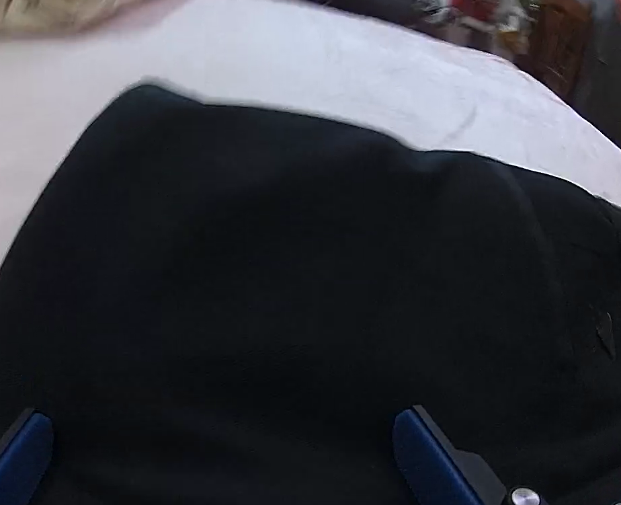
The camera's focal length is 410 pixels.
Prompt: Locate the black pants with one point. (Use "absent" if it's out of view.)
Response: (294, 317)

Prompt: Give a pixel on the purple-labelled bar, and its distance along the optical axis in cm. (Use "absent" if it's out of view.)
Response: absent

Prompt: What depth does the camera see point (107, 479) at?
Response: 8.8 cm

